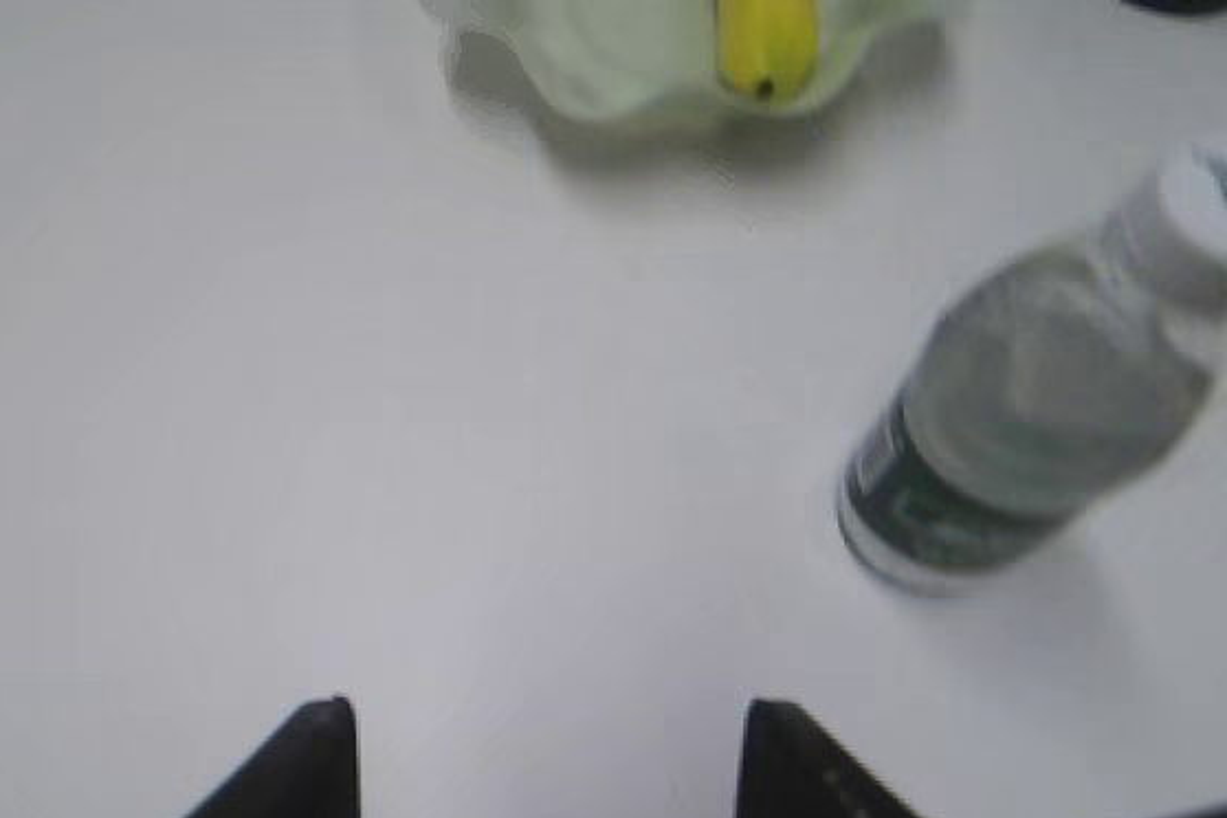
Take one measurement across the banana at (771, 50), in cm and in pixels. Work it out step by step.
Physical span: about 3.4 cm
Endpoints: (717, 50), (819, 50)
Span in the image = 819 - 717 = 102 px
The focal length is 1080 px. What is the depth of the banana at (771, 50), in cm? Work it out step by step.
Distance from the camera = focal length * physical span / span in the image = 1080 * 3.4 / 102 = 36.0 cm
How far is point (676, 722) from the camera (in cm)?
32.0
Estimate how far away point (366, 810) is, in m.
0.313
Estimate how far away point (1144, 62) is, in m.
0.414
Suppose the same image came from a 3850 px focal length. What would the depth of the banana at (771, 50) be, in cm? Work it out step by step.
Distance from the camera = focal length * physical span / span in the image = 3850 * 3.4 / 102 = 128.3 cm
